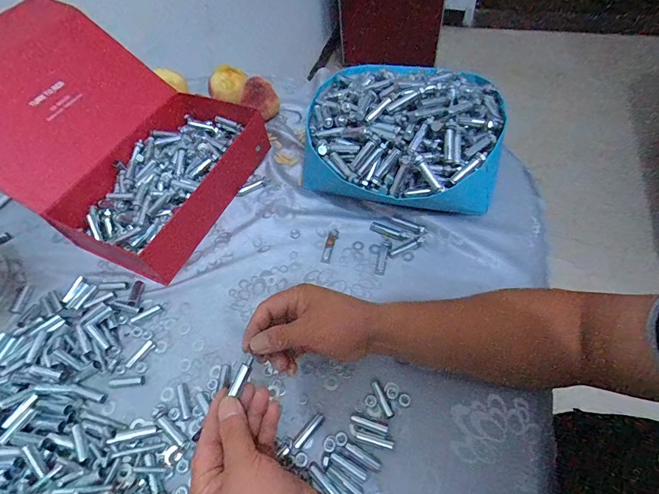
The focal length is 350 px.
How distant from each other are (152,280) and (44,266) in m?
0.18

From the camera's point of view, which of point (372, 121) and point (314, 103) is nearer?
point (372, 121)

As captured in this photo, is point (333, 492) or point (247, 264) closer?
point (333, 492)

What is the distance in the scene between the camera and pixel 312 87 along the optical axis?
698 millimetres

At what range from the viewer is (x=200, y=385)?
409mm

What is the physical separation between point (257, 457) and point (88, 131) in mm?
533

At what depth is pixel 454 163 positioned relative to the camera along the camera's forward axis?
1.428 ft

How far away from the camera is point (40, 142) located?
49.9cm

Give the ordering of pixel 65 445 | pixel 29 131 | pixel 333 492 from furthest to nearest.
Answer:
pixel 29 131
pixel 65 445
pixel 333 492

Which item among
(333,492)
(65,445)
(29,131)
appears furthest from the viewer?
(29,131)

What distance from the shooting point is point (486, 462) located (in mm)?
350

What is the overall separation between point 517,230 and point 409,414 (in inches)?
11.58

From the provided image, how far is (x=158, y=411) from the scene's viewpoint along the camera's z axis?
0.39 metres

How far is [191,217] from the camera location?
533mm

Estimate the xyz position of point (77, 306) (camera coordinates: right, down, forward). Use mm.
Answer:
(-338, 80, 471)

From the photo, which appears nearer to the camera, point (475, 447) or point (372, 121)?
point (475, 447)

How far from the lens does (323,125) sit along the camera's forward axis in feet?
1.64

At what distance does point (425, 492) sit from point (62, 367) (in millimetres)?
427

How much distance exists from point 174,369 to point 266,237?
21.0 centimetres

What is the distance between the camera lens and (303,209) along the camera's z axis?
0.54m

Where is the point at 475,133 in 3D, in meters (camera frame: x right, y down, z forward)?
(0.187, -0.146, 0.449)

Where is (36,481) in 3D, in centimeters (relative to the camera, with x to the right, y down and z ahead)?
(-28.5, 22.8, 34.2)

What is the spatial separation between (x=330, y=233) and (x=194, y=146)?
25.5 cm
